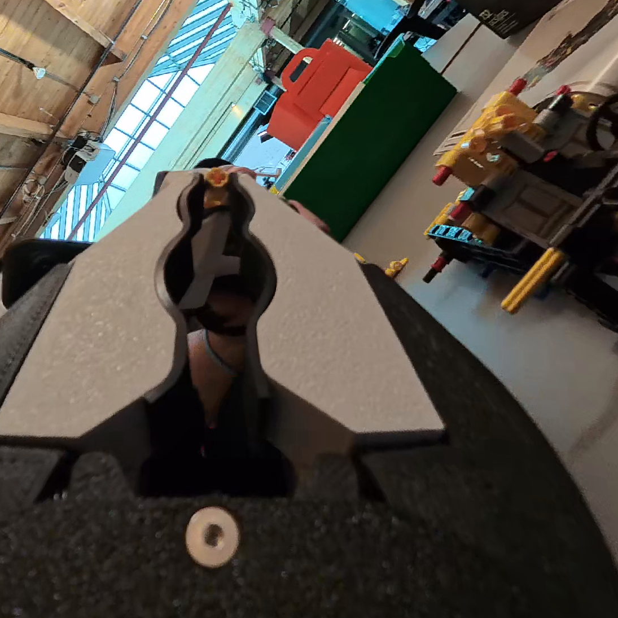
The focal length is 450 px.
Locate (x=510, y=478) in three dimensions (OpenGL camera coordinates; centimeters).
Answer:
(2.4, -2.0, -7.0)

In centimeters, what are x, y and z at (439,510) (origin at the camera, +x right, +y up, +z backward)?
(1.4, -2.3, -6.5)

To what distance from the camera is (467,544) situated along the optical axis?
0.059 metres

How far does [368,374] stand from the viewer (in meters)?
0.079

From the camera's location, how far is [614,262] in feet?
0.595

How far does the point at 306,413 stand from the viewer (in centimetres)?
7.2

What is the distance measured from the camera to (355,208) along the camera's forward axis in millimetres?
615

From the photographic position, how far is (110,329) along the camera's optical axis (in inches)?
3.02

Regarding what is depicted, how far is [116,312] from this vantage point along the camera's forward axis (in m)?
0.080

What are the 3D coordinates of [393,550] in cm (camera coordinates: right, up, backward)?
(0.8, -2.4, -5.7)

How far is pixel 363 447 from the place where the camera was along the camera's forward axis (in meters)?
0.070

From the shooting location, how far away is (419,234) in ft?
1.288
